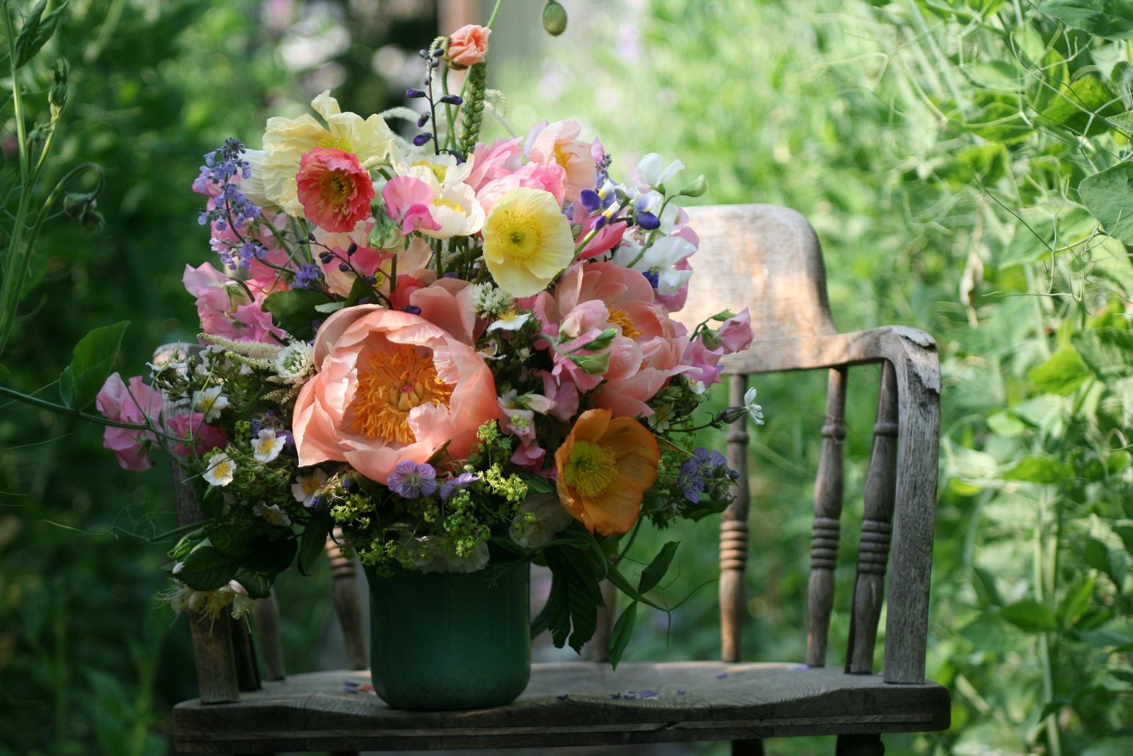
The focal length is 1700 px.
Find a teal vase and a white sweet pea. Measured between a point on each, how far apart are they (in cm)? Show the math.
Teal vase: at (451, 637), depth ≈ 109.2 cm
White sweet pea: at (658, 261), depth ≈ 109.7 cm
Offset in the image plane ≈ 27.6 cm
Depth offset = 109.7 − 109.2 = 0.5 cm
Distance = √(offset in the image plane² + depth offset²) = √(27.6² + 0.5²) = 27.6 cm
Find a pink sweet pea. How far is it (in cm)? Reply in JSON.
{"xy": [133, 413], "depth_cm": 110.2}
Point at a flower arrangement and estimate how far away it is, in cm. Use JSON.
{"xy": [436, 353], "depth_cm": 99.5}
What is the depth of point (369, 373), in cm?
102.4
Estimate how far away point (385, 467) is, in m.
0.99
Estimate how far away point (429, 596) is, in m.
1.09
